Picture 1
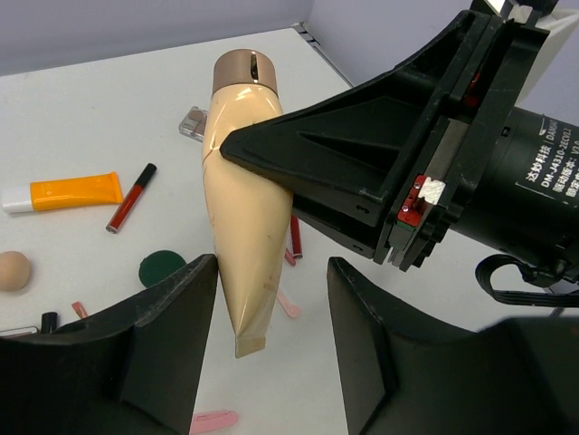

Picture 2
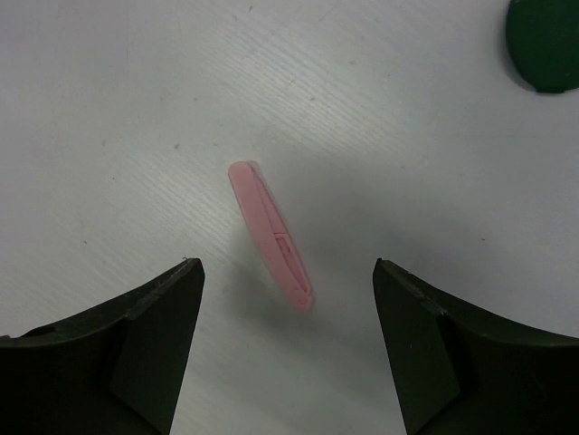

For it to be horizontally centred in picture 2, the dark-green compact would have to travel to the left.
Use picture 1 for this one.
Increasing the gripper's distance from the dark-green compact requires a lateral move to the right.
